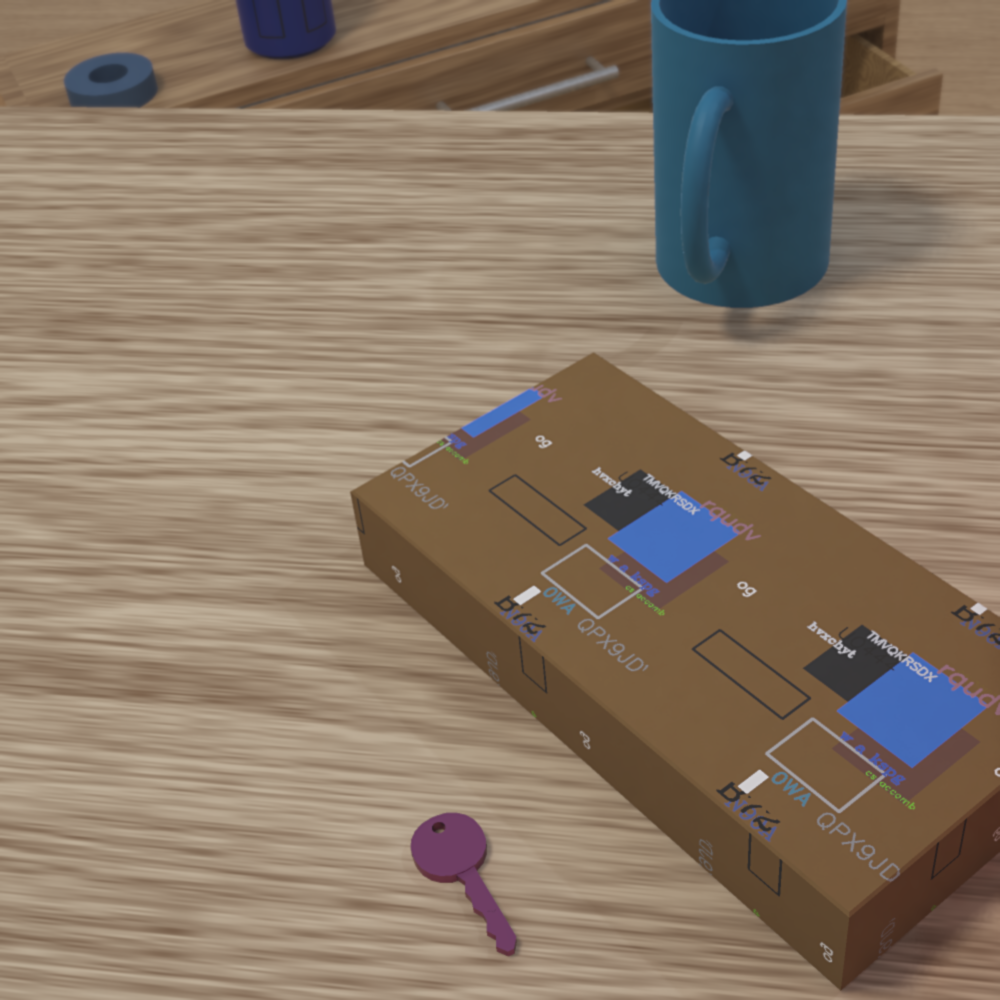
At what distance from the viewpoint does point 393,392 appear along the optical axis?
621mm

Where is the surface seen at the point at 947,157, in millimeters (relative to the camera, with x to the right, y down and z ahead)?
(200, -153, 714)

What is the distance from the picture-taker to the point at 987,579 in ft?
1.72

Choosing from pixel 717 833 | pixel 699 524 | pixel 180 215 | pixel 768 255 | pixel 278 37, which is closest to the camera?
pixel 717 833

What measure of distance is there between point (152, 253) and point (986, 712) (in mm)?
430

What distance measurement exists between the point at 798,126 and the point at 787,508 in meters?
0.17

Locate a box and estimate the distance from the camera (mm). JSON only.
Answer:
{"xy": [712, 651], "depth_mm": 462}

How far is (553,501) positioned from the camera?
0.52 meters

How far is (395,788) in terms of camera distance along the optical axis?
18.87 inches

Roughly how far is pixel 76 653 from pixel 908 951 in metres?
0.28

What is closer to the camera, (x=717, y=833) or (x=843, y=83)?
(x=717, y=833)

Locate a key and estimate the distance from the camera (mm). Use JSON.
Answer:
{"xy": [462, 866], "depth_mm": 453}

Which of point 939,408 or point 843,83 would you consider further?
point 843,83

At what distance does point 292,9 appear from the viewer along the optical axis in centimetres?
128.2

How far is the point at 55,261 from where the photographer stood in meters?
0.71

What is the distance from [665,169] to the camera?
62.4cm

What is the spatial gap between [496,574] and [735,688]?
0.09 metres

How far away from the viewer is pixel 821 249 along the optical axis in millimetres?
642

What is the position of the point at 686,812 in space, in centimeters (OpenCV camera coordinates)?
(5.1, 8.6, 44.0)
